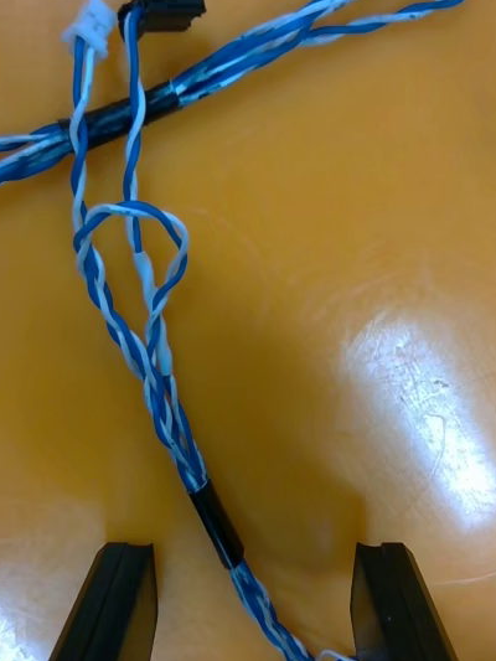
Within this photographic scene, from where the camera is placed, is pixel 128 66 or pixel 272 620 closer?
pixel 128 66

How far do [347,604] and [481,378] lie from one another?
0.199 ft

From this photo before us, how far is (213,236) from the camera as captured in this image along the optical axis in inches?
3.49

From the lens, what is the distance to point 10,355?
0.295 ft

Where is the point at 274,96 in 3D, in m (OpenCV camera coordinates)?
(0.005, -0.041, 0.084)

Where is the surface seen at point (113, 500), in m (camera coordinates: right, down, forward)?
(-0.027, 0.034, 0.100)

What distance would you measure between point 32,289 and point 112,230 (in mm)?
18

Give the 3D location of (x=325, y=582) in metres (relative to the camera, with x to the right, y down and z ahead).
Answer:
(0.018, 0.057, 0.111)

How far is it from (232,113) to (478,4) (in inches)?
1.89

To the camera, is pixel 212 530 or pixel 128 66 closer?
pixel 128 66

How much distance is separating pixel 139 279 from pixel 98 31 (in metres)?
0.040

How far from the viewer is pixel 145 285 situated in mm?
88

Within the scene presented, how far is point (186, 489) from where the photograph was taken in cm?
9.7

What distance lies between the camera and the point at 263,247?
0.090 meters

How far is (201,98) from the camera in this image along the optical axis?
0.082 meters

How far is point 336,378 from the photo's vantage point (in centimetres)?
9.9

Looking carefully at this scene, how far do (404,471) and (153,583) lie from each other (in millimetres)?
58

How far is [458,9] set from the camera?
0.084 metres

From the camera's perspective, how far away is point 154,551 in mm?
104

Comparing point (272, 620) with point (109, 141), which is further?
point (272, 620)
